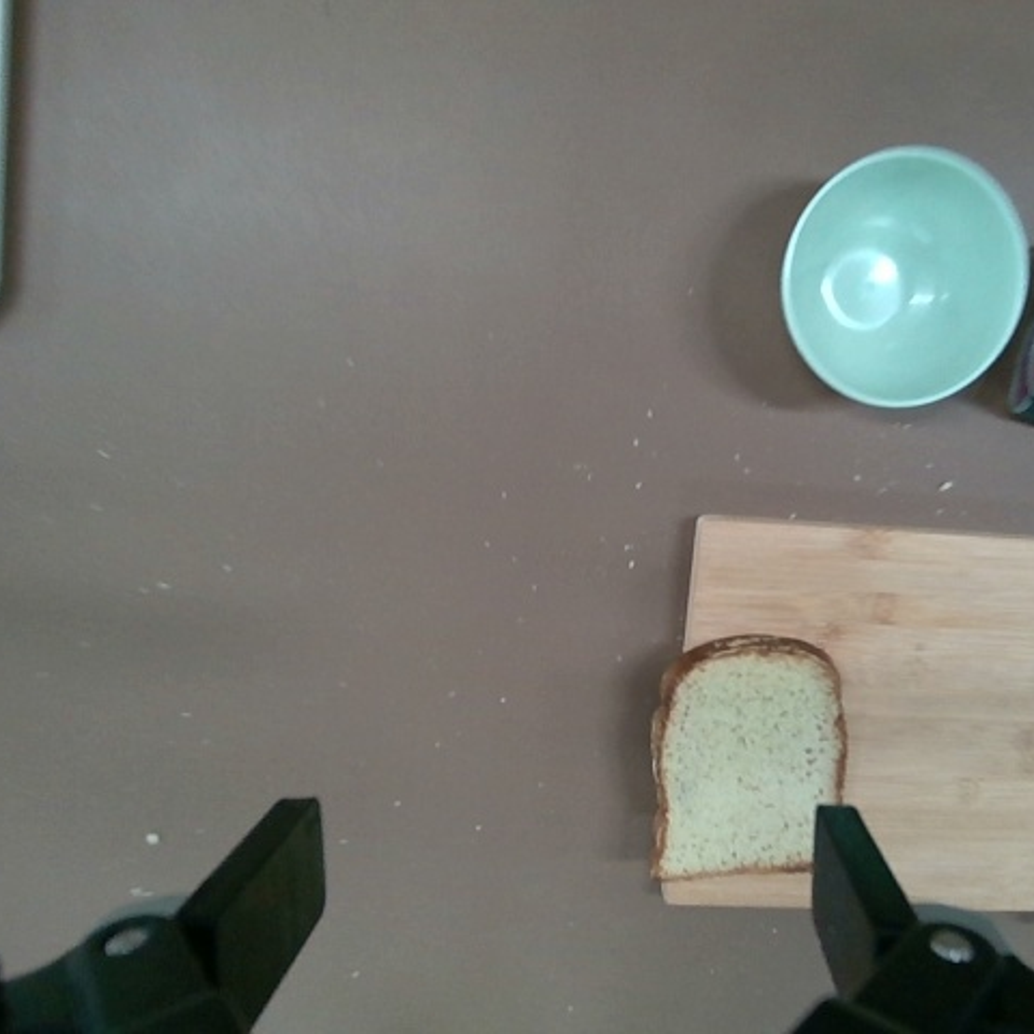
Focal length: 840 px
true distance the wooden cutting board at 957,677 to the mint green bowl at 905,263 ... 9.3 in
object width the mint green bowl ... 4.6 in
the mint green bowl depth from viewpoint ... 16.9 in
